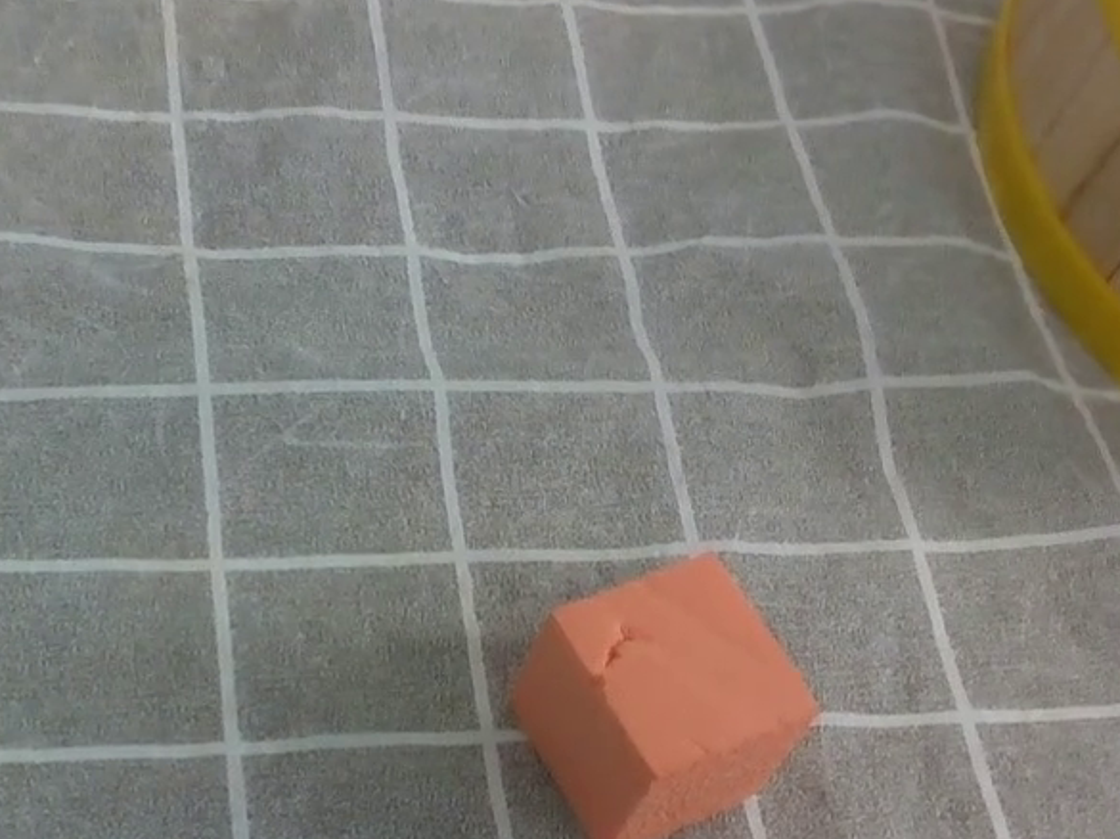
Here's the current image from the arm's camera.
Q: Please tell me the depth of the orange cube as seen from the camera.
A: Maybe 11.4 inches.
Q: Would the orange cube go between two walls 1 inch apart?
A: nope
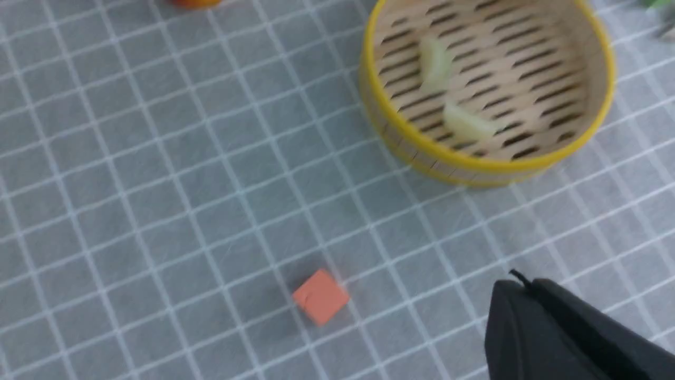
Q: Please tell me the depth of the orange cube @ (319, 296) as seen from the camera.
A: Maybe 16.2 inches.
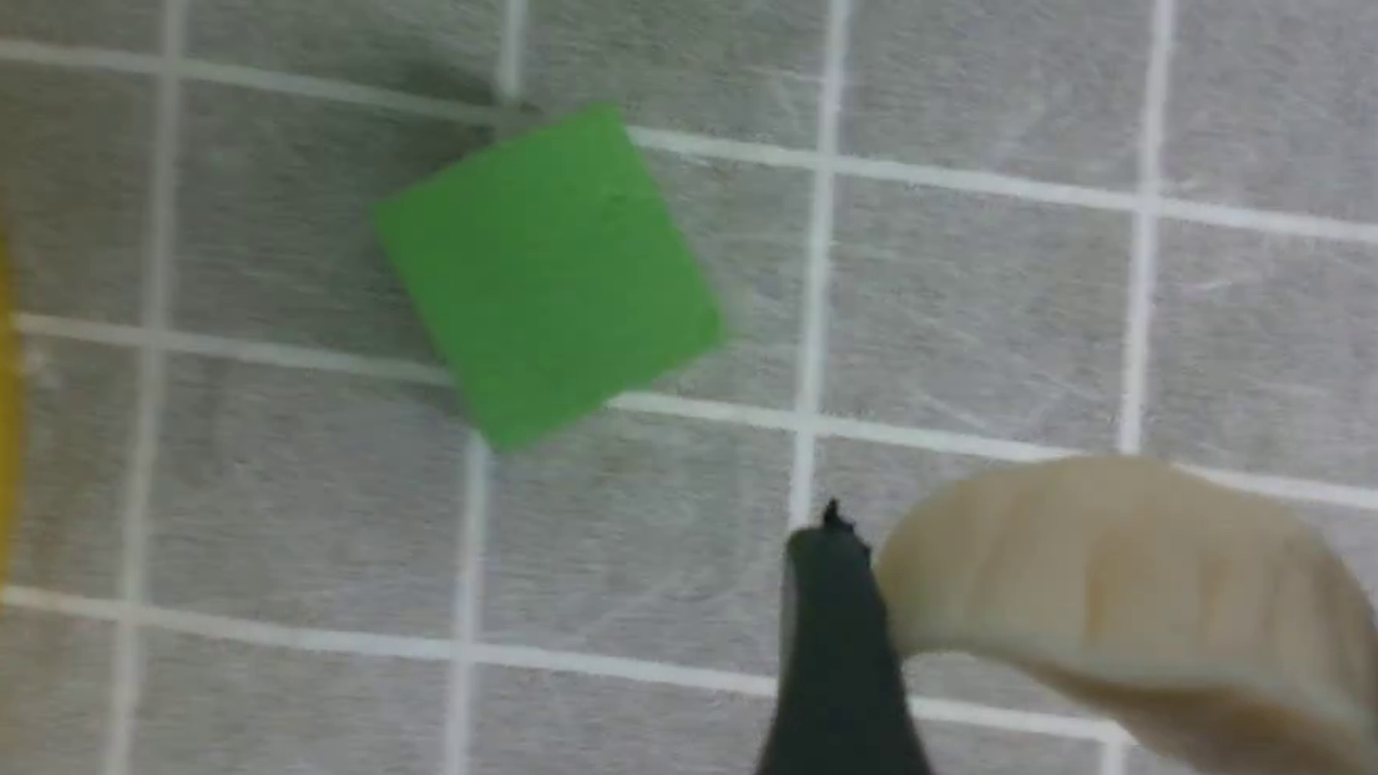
Q: Please tell me the depth of the green cube as seen from the camera.
A: Maybe 7.1 inches.
